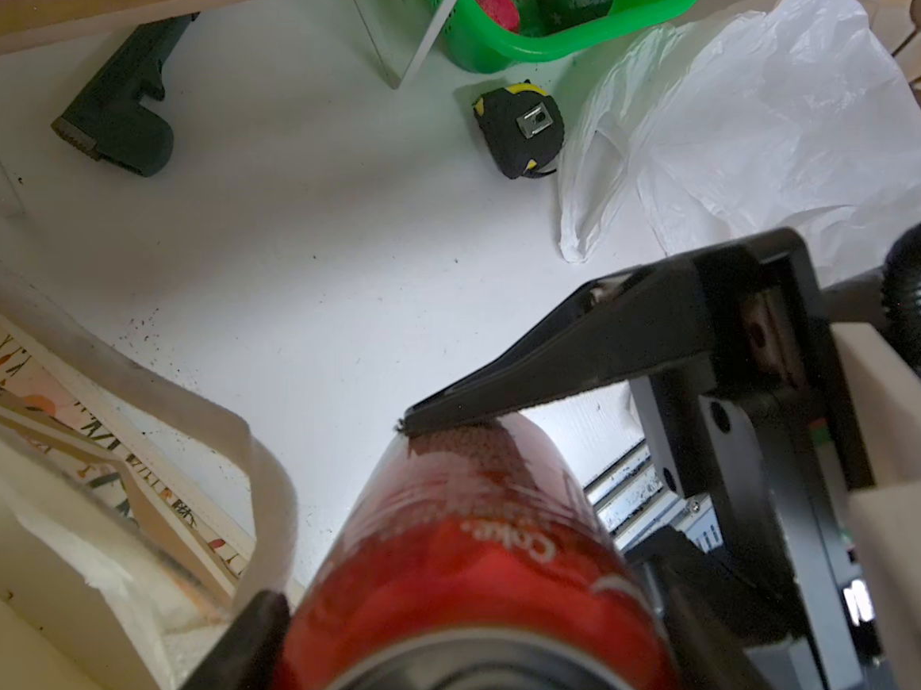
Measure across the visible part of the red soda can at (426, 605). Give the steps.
Actual size ~ 4.9 cm
Edge pixels: (300, 605), (646, 605)
Apparent size = 646 - 300 = 346 px
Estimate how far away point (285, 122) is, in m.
0.409
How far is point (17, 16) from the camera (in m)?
0.215
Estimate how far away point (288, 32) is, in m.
0.418
